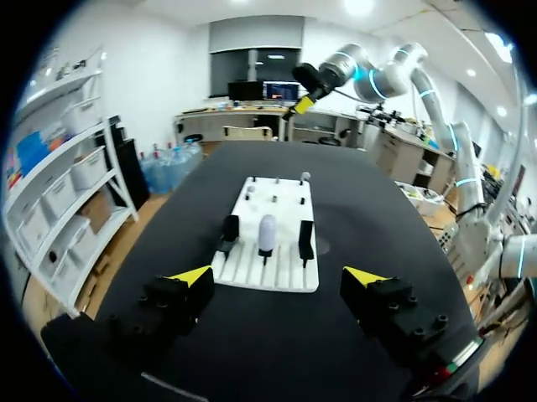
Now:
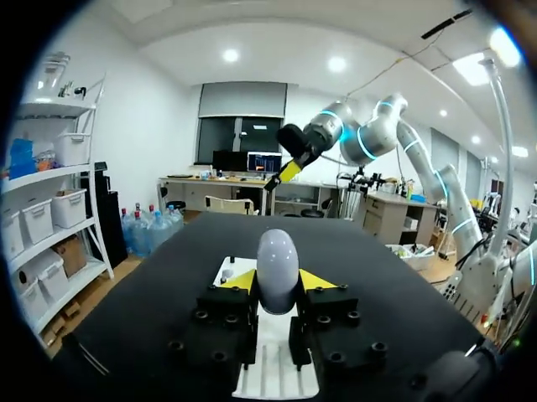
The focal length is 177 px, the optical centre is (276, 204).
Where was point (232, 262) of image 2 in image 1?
[254, 181]
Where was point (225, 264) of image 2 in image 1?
[248, 182]
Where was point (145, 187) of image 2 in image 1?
[161, 126]
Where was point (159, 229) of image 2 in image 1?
[178, 164]
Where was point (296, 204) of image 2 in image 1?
[314, 132]
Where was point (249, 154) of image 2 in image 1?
[265, 83]
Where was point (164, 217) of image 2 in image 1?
[183, 151]
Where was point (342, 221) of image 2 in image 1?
[357, 152]
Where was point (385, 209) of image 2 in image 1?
[401, 148]
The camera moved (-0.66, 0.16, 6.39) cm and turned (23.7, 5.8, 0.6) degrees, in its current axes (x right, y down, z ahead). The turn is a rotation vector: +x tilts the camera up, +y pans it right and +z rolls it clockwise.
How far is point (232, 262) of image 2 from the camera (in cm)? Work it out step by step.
Same point in image 1: (254, 181)
Lens distortion: small
Corrected for the turn = (254, 181) rotated by (-23.7, -5.8, -0.6) degrees = (234, 256)
Shift in y = 256 - 262 = -6 px, too small to triangulate
Depth ~ 35.9 cm
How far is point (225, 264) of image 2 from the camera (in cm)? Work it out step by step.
Same point in image 1: (248, 182)
Lens distortion: small
Corrected for the turn = (248, 182) rotated by (-23.7, -5.8, -0.6) degrees = (228, 258)
Shift in y = 258 - 264 = -6 px, too small to triangulate
Depth ~ 35.3 cm
